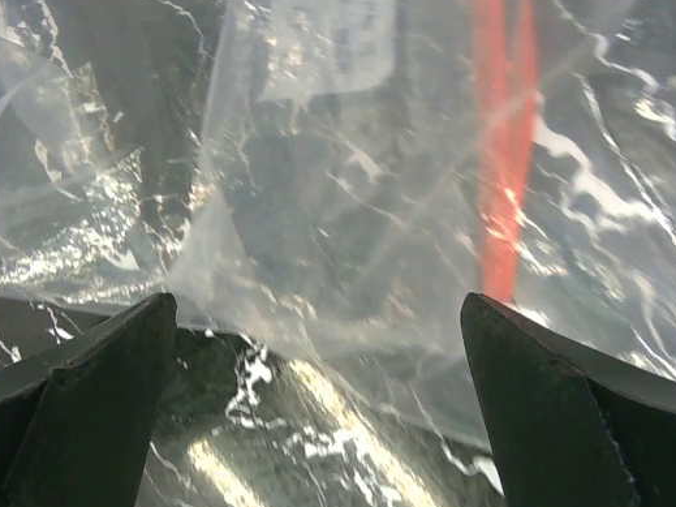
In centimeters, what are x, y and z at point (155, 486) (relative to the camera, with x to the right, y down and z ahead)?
(-9.6, 12.3, 26.7)

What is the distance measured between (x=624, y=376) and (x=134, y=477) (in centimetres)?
10.5

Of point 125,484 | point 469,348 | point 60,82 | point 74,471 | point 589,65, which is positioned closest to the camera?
point 74,471

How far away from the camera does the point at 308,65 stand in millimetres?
209

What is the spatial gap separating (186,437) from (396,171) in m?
0.168

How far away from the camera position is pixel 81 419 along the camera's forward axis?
0.091 meters

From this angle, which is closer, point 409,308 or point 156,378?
point 156,378

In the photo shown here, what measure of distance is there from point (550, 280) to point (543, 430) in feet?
0.419

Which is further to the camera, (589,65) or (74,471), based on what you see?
(589,65)

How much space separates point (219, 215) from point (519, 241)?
5.10 inches

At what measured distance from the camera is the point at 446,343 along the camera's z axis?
8.87 inches

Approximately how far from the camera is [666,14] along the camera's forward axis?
18.7 centimetres

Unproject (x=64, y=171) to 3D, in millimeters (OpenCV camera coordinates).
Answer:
(-128, -38, 233)

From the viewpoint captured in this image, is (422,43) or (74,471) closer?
(74,471)

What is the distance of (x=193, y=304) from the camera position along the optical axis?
0.240m

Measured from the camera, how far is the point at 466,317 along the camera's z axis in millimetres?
150

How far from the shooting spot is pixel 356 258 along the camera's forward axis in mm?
223

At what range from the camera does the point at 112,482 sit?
0.344ft

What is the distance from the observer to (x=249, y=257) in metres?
0.230

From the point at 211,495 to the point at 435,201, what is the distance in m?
0.187

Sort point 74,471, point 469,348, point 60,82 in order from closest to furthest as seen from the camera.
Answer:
point 74,471, point 469,348, point 60,82

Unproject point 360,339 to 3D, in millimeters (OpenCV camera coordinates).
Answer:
(10, 38, 231)

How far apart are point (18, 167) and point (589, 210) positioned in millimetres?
256
